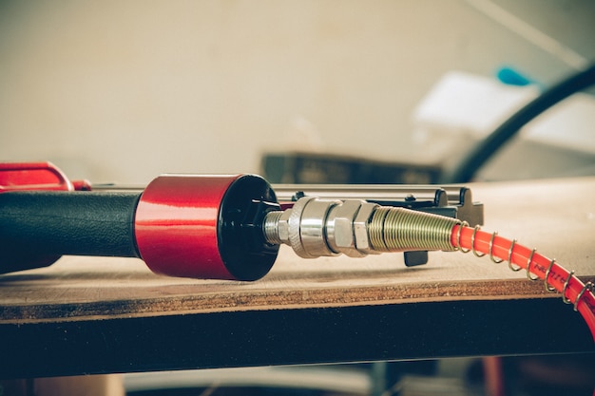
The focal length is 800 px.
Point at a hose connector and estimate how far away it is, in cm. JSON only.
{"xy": [355, 229], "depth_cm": 32.9}
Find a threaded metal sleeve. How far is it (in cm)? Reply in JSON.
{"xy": [410, 230], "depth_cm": 32.1}
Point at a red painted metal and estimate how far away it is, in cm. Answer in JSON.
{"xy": [182, 225], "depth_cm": 34.5}
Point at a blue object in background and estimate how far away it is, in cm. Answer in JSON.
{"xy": [513, 77], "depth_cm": 110.8}
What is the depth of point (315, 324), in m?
0.332
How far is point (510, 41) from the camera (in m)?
1.201
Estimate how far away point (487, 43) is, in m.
1.216
